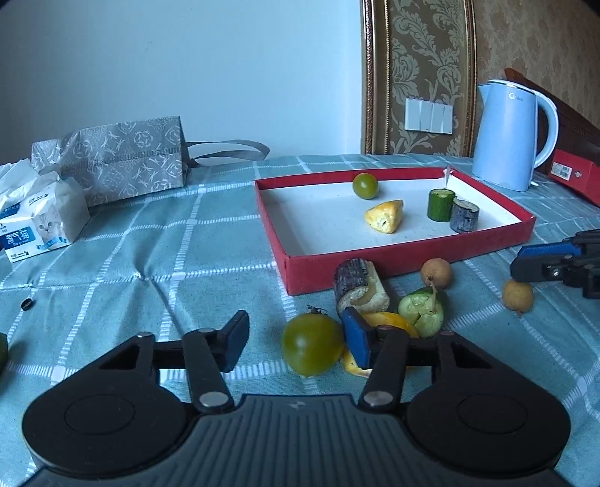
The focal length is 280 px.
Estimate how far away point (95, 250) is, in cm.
26.3
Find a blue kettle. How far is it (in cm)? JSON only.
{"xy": [512, 136], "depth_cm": 41.3}
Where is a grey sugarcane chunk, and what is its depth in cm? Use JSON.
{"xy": [464, 214], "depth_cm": 27.1}
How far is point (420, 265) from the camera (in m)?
0.22
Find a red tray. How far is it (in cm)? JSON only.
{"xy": [408, 258], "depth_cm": 21.1}
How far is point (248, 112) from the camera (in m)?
0.64
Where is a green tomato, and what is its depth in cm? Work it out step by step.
Location: (365, 185)
Edges: (365, 172), (365, 199)
Apparent size = 199 - 172 = 27 px
True size ≈ 3.5 cm
Distance = focal length × true size / apparent size = 280 × 3.5 / 27 = 36.3 cm
